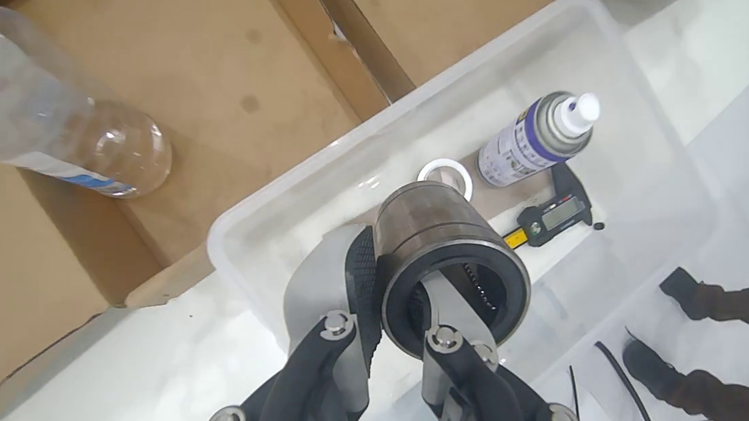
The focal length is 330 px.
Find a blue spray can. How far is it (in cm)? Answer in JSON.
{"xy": [538, 144], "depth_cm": 20.6}
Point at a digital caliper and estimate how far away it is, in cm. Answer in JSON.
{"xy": [553, 215], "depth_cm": 28.9}
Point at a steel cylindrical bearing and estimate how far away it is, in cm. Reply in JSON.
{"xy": [438, 226], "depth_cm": 11.7}
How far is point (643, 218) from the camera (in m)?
0.27
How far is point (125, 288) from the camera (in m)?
0.20
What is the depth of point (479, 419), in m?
0.07
